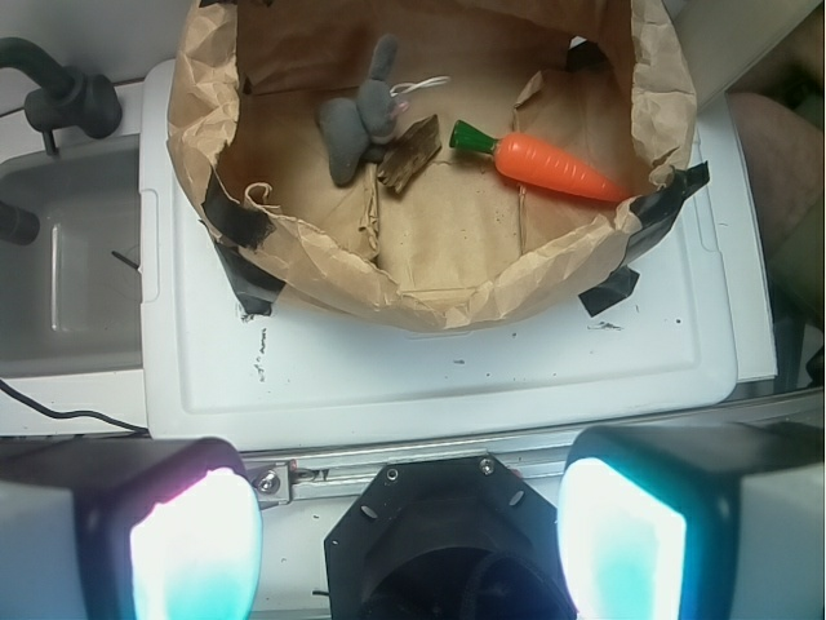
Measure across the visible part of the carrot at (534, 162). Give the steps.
Real span ≈ 12.9 cm
Opposite edges: (452, 135), (626, 193)
Span in pixels = √((626 - 452)² + (193 - 135)²) = 183 px
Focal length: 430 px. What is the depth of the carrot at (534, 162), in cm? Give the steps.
Distance = focal length × real span / span in pixels = 430 × 12.9 / 183 = 30.3 cm
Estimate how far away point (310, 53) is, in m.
0.310
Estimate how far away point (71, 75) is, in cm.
32.4
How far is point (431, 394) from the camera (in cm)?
31.3
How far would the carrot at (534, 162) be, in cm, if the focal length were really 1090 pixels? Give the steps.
Distance = focal length × real span / span in pixels = 1090 × 12.9 / 183 = 76.8 cm
